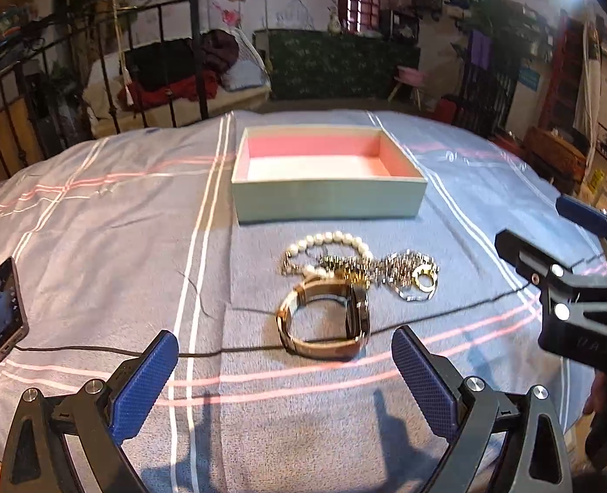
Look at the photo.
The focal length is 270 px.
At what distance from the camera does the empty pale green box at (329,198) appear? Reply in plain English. The estimated depth of the empty pale green box at (329,198) from the camera is 26.1cm.
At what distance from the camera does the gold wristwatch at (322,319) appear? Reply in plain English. The estimated depth of the gold wristwatch at (322,319) from the camera is 19.0cm.
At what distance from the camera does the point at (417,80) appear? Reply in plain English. The estimated depth of the point at (417,80) from the camera is 229.1cm.
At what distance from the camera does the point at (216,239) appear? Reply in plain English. The estimated depth of the point at (216,239) from the camera is 25.8cm.
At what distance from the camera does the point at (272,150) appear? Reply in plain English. The estimated depth of the point at (272,150) from the camera is 36.9cm.
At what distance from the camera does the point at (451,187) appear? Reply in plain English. The estimated depth of the point at (451,187) from the camera is 34.8cm.
